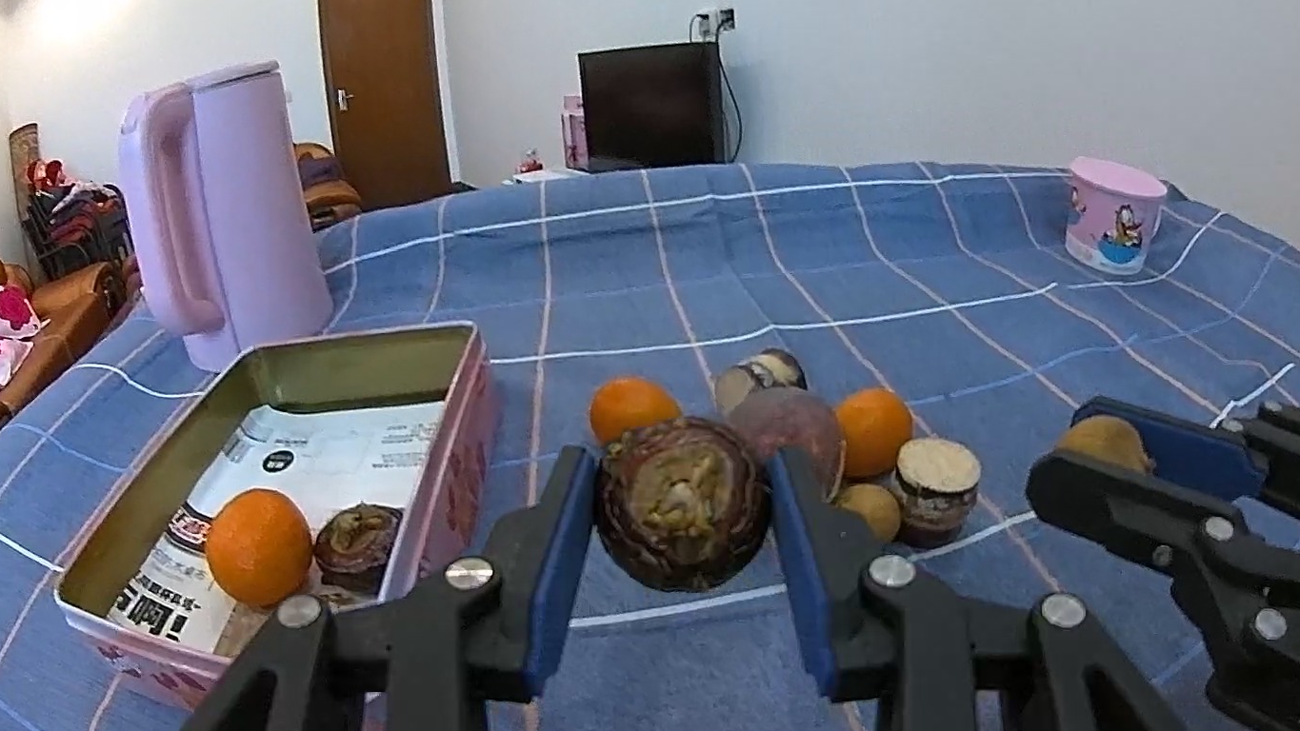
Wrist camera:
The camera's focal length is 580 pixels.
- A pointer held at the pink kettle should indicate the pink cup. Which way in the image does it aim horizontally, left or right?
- Right.
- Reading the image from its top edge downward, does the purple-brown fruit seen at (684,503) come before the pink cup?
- No.
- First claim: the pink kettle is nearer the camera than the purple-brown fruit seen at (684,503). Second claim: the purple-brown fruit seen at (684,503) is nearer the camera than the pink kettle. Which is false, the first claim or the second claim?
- The first claim.
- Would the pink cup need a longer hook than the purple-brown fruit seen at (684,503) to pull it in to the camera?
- Yes.
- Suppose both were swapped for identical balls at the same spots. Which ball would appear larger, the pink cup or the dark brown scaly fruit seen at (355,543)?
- The dark brown scaly fruit.
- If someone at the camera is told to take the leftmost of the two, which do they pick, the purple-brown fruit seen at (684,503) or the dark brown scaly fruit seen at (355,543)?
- The dark brown scaly fruit.
